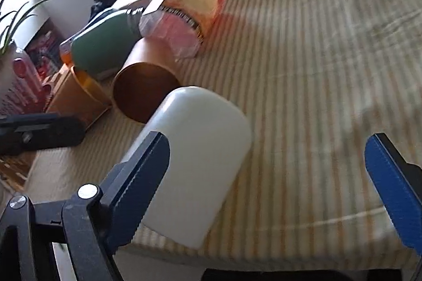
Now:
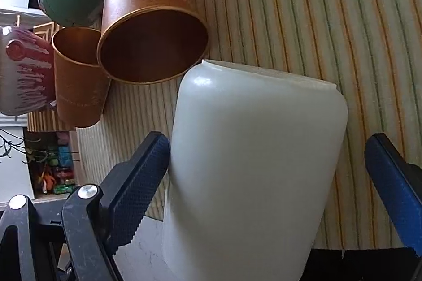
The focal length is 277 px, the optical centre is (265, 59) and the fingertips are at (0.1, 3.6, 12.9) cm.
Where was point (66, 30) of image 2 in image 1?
[80, 72]
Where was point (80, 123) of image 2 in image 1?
[62, 142]
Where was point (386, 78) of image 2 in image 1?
[280, 139]
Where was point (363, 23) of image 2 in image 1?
[274, 110]
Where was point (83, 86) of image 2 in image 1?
[76, 112]
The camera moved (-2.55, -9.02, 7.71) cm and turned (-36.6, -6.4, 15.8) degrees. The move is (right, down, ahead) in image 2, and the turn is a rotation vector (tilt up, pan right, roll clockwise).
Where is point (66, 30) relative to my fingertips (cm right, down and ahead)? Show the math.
Match in image 1: (80, 72)
Lens distortion: too large to triangulate
Estimated depth: about 22.2 cm
Right of the camera: about -19.8 cm
Down from the camera: about -2.8 cm
From the fingertips = (right, down, depth) - fingertips = (-19.8, -2.8, 22.2) - (0.1, 3.6, 12.9) = (-19.9, -6.4, 9.3) cm
Between the fingers? no
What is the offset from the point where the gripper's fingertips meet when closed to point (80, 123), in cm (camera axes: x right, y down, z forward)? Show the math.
Match in image 1: (62, 142)
Lens distortion: too large to triangulate
Estimated depth: about 22.8 cm
Right of the camera: about -18.7 cm
Down from the camera: about 6.5 cm
From the fingertips = (right, down, depth) - fingertips = (-18.7, 6.5, 22.8) - (0.1, 3.6, 12.9) = (-18.8, 2.9, 9.9) cm
Between the fingers? no
